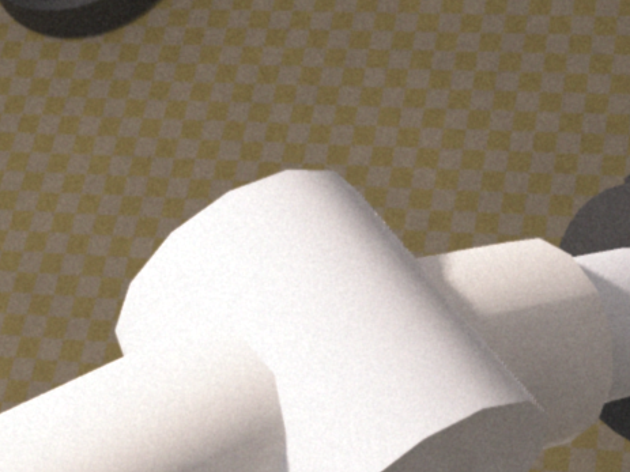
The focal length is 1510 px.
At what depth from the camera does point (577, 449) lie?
0.706m

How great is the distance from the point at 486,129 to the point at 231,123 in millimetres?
143

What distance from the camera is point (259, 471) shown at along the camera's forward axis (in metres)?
0.330

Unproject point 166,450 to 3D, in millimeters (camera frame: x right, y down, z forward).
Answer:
(-31, 46, 322)

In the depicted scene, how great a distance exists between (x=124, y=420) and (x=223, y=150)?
0.516 meters

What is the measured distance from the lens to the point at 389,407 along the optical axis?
0.326 m

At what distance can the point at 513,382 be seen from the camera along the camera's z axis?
1.129 feet

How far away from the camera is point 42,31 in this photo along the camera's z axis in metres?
0.891

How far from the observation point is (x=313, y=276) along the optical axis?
347mm

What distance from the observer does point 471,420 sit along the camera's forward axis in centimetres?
33.0

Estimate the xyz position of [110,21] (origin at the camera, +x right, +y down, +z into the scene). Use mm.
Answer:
(-117, -123, 879)

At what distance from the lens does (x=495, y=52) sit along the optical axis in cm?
81.9

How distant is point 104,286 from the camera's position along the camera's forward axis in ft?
2.659

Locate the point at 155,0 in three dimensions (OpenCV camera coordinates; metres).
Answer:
(-0.092, -0.136, 0.886)
